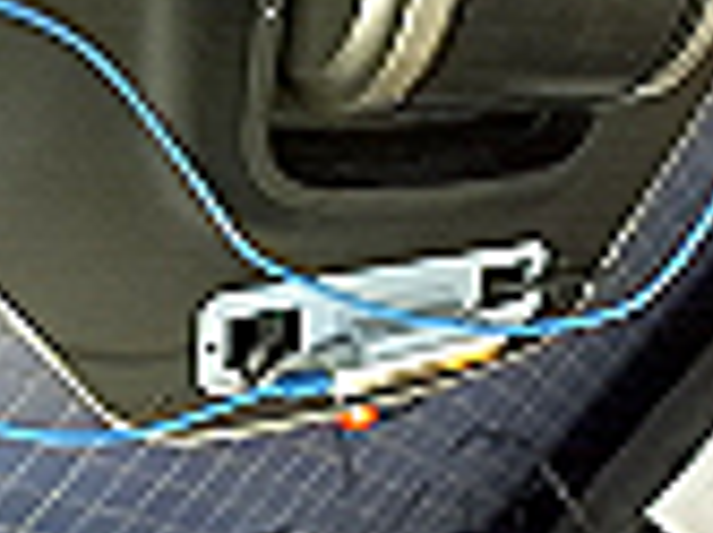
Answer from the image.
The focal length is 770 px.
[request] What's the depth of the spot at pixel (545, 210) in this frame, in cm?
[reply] Approximately 45.8 cm.
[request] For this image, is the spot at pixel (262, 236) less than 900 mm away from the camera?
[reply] Yes.
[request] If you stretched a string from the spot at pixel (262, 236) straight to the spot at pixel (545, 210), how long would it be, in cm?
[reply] Approximately 18.7 cm.
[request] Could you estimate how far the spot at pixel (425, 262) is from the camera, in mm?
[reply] Approximately 421 mm.
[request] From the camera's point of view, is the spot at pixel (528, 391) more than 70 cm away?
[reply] Yes.
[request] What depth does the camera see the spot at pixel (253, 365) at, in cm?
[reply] Approximately 34.8 cm.
